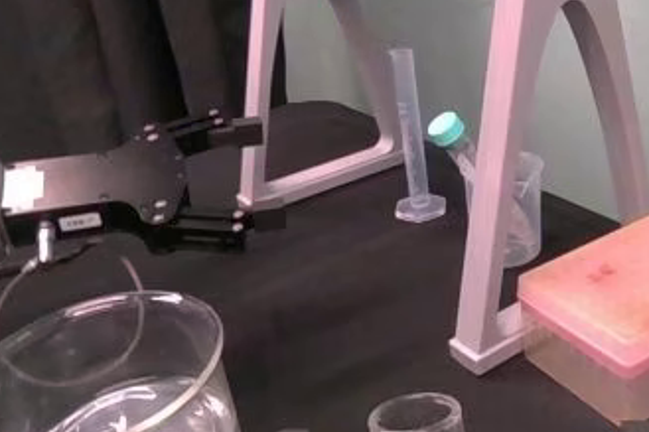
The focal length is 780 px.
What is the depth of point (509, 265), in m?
0.535
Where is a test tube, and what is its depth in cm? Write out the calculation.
Position in the image: (423, 206)
Edge pixels: (415, 71), (420, 221)
Apparent size = sqrt((420 - 415)^2 + (221 - 71)^2) = 150 px
Actual size ≈ 11.8 cm
Distance = focal length * actual size / apparent size = 780 * 11.8 / 150 = 61.4 cm
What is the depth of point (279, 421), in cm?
41.9
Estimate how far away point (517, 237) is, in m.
0.529
